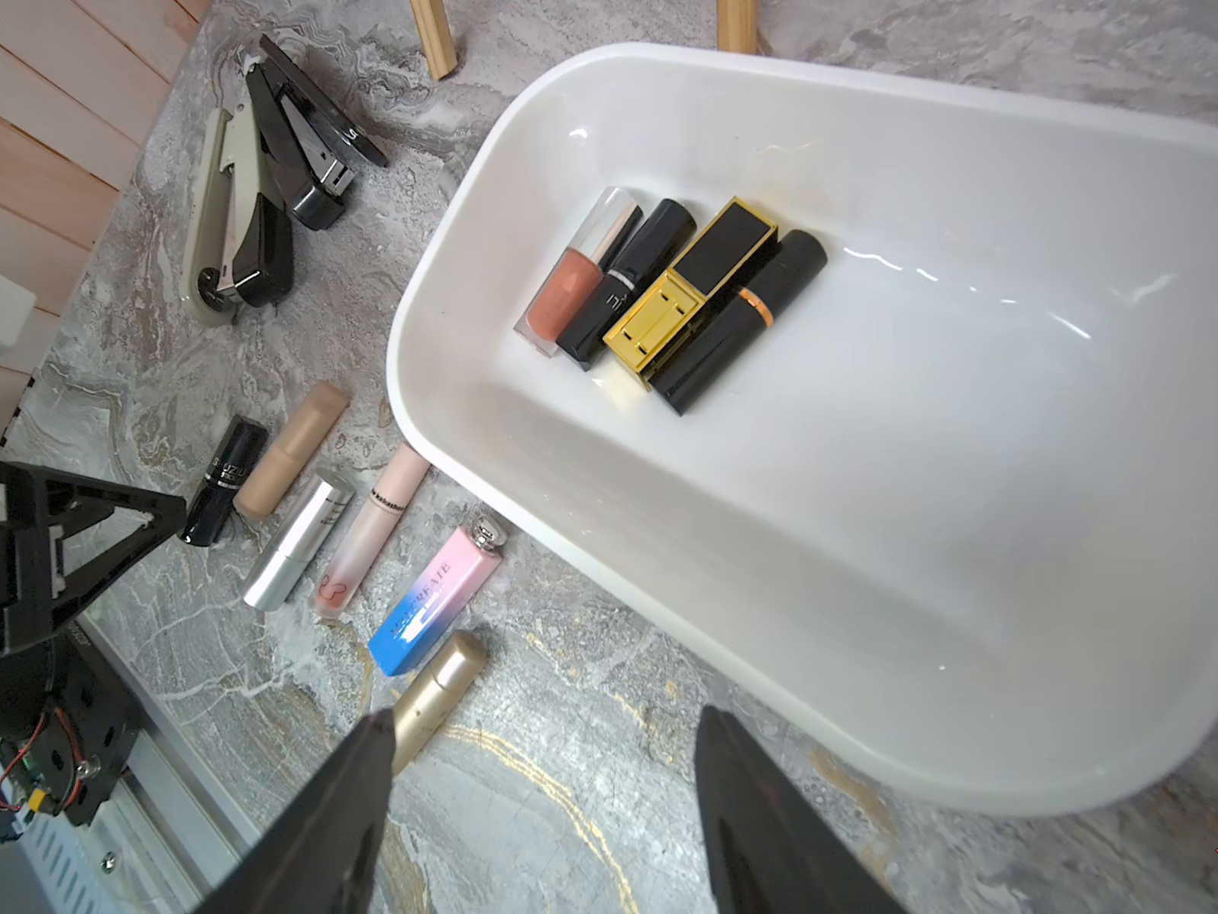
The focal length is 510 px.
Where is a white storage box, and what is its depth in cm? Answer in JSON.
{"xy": [878, 556], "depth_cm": 18.0}
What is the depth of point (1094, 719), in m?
0.113
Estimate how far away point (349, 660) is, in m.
0.263
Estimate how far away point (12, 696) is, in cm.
30.3
